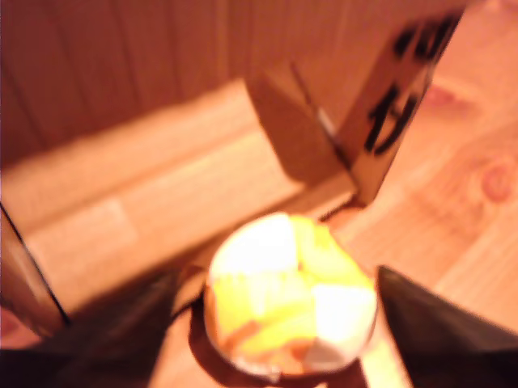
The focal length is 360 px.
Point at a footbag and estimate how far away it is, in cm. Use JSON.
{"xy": [290, 295], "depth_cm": 10.6}
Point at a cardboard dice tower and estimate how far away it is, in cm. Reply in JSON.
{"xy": [388, 90], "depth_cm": 14.5}
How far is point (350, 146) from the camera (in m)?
0.17
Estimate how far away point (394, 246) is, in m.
0.17
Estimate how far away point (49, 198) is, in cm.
13.1
